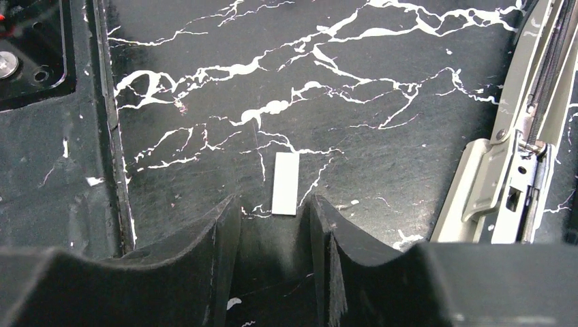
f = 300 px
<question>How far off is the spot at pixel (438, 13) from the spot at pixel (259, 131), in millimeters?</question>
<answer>Roughly 148 millimetres.</answer>
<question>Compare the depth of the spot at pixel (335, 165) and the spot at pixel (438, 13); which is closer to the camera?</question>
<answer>The spot at pixel (335, 165).</answer>
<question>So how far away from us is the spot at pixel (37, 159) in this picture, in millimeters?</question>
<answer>Roughly 165 millimetres.</answer>
